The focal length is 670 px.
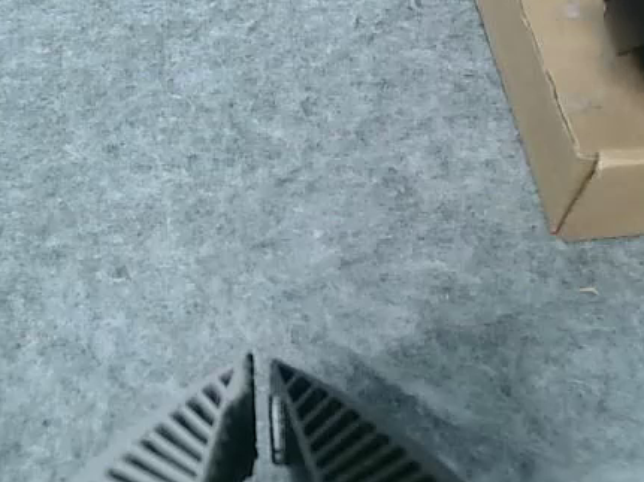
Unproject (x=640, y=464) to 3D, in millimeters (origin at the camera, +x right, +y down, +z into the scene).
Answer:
(83, 59, 174)

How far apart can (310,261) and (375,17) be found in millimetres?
116

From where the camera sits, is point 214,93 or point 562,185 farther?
point 214,93

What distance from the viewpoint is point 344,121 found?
0.244 m

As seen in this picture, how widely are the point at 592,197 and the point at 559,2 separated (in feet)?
0.376

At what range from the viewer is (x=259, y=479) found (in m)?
0.176

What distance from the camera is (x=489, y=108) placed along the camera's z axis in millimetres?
243

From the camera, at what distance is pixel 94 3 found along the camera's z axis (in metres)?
0.287

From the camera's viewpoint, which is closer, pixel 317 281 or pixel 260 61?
pixel 317 281

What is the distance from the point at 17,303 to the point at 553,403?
0.535ft

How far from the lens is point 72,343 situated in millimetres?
202

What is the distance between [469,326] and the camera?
0.649 feet

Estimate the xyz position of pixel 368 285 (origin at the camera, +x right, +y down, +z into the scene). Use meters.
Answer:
(0.014, 0.014, 0.207)

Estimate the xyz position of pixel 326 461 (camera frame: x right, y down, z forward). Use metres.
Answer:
(0.001, 0.032, 0.096)

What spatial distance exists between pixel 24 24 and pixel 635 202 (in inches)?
9.56

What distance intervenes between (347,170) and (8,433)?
0.432 ft

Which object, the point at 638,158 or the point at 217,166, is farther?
the point at 217,166

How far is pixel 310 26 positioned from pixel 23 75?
114 millimetres

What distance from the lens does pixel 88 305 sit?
8.23 inches

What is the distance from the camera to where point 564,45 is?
25.4cm

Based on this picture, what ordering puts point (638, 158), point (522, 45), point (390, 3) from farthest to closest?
point (390, 3)
point (522, 45)
point (638, 158)

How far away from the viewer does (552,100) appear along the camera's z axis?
19.8 centimetres

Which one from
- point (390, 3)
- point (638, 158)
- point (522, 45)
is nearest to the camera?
point (638, 158)
